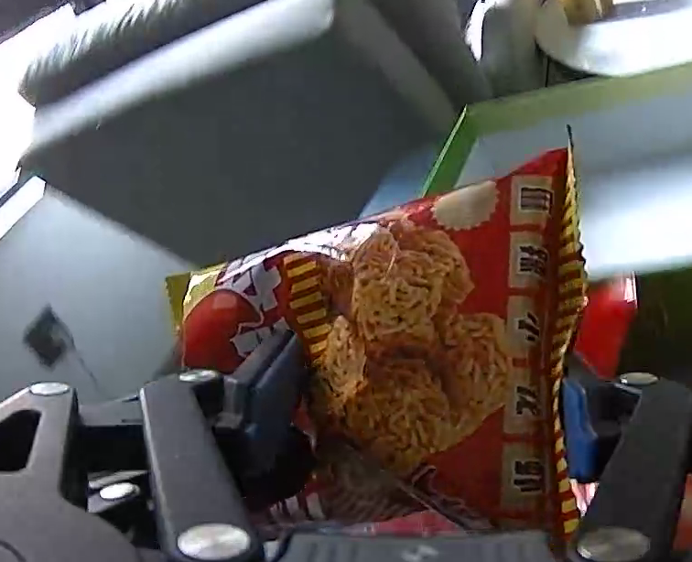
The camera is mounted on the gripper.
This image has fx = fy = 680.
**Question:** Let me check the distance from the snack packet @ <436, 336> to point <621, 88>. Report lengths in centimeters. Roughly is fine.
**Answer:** 36 centimeters

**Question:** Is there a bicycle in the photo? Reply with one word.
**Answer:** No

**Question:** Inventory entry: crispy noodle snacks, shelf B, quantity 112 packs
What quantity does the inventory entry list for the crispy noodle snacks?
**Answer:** 112 packs

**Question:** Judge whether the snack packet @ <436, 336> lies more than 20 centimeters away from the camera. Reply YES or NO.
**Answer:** NO

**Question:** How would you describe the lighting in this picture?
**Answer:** It is uneven, with a very bright, washed-out area at the upper left and darker shadows elsewhere.

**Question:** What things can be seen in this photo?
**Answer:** A red snack packet between dark gripper jaws, a green-edged box, a grey piece of furniture and a round white surface are in view.

